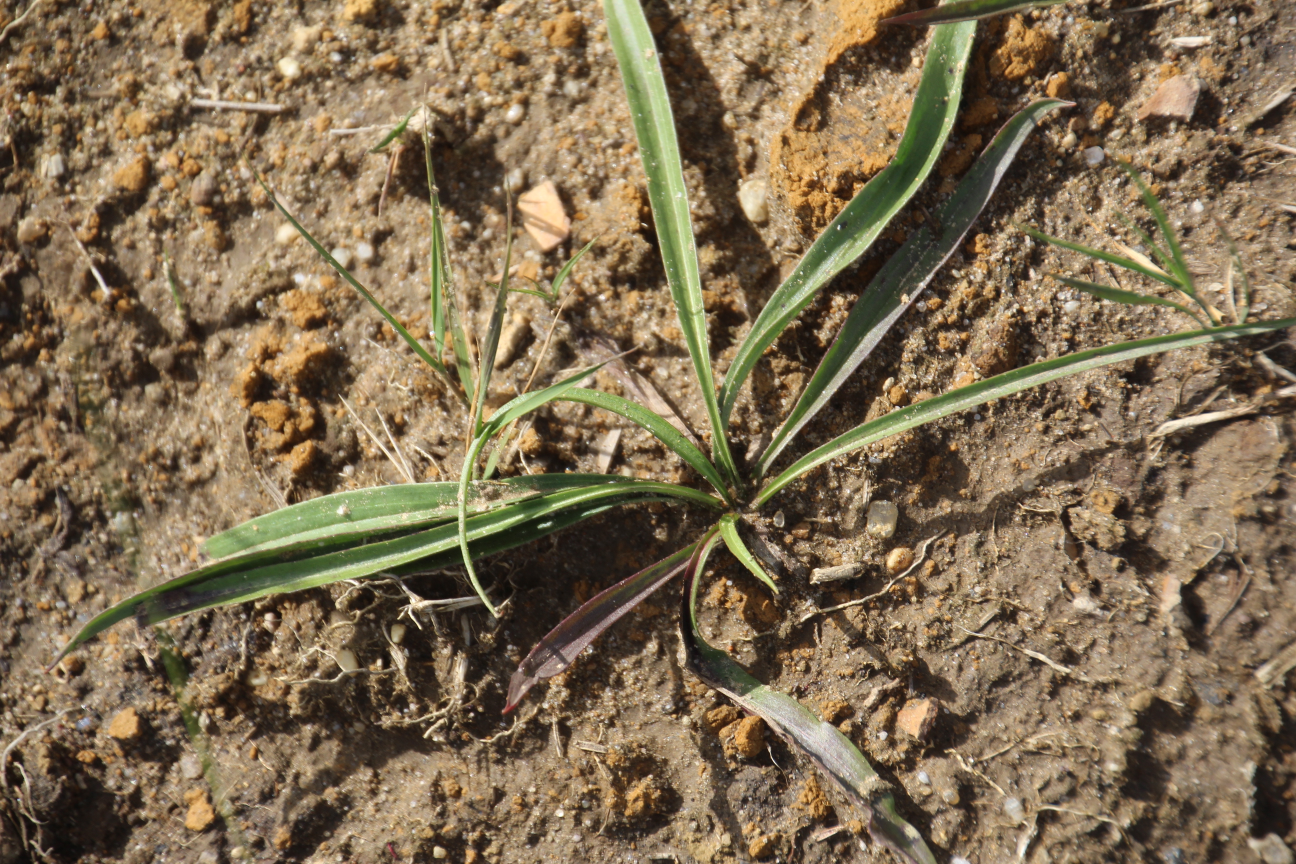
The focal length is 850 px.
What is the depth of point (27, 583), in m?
0.179
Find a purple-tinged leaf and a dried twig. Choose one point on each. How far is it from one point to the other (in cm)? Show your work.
Purple-tinged leaf: pixel (590, 625), depth ≈ 15.5 cm
Dried twig: pixel (879, 592), depth ≈ 15.7 cm
Difference in the image plane ≈ 5.3 cm
Depth difference = 15.7 - 15.5 = 0.2 cm
Total distance = sqrt(difference in the image plane^2 + depth difference^2) = sqrt(5.3^2 + 0.2^2) = 5.3 cm
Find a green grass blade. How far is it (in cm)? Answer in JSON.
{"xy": [381, 552], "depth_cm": 15.7}
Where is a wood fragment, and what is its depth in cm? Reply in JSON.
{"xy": [236, 105], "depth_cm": 17.7}
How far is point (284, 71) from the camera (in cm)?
17.6
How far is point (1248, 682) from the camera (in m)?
0.141
